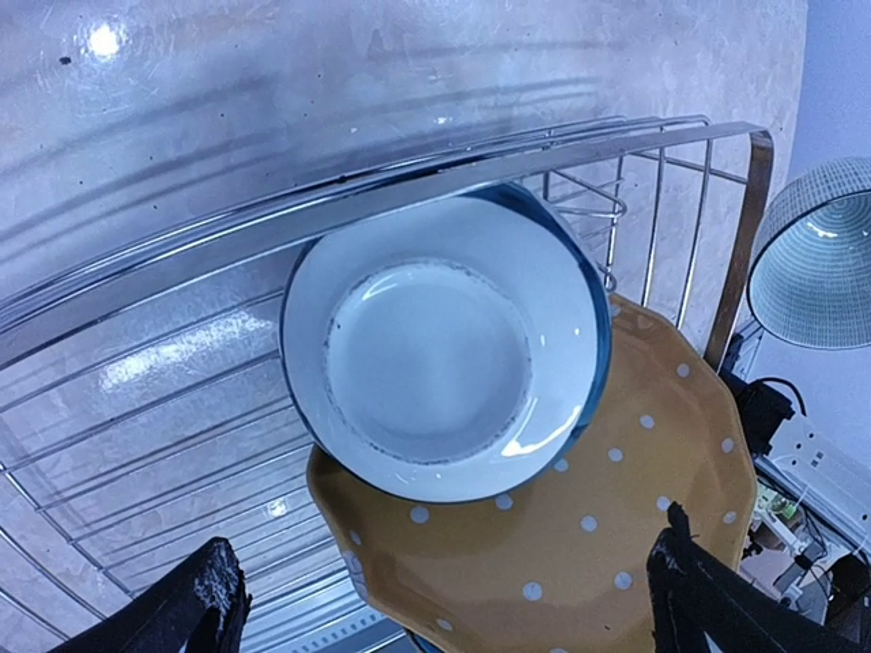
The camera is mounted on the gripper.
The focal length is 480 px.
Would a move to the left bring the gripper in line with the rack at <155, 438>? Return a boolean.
True
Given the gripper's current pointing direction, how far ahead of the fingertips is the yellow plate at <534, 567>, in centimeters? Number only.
4.4
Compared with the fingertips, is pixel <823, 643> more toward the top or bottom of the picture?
Bottom
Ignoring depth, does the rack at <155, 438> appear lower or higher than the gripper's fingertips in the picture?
Higher
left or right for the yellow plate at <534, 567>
right
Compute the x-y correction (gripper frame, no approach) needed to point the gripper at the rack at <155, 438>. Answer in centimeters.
14.6 to the left, then 6.0 down
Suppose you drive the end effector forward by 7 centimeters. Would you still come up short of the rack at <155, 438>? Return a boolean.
True
